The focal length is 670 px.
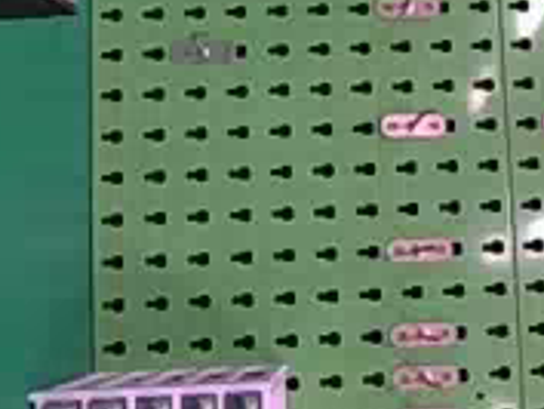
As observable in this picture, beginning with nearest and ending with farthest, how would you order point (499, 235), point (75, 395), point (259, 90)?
point (75, 395) → point (499, 235) → point (259, 90)

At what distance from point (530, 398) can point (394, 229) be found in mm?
259

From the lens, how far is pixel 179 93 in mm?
835

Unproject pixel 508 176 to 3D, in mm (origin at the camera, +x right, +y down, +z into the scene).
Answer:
(289, -34, 778)

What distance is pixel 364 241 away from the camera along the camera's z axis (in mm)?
788

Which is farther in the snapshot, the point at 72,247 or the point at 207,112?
the point at 207,112

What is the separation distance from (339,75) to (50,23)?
0.321 metres

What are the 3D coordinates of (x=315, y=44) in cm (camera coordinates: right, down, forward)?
(5.6, -19.6, 82.4)

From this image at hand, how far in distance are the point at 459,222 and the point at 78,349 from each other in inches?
18.11

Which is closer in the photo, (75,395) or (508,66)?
(75,395)

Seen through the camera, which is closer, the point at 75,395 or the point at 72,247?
the point at 75,395

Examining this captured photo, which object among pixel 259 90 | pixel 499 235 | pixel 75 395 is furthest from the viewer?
pixel 259 90

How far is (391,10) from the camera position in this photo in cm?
82.1

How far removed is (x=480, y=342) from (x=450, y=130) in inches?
10.40

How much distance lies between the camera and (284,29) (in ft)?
2.727

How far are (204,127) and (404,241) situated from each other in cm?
27.7

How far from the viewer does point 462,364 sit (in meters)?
0.757

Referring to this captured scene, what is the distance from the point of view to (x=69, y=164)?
0.779m

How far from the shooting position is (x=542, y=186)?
0.772 meters

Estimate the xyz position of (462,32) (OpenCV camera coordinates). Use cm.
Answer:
(23.8, -21.5, 80.6)

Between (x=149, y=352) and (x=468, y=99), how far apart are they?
487 millimetres

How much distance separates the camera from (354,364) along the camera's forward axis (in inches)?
30.39

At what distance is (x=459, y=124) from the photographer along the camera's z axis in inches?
31.20
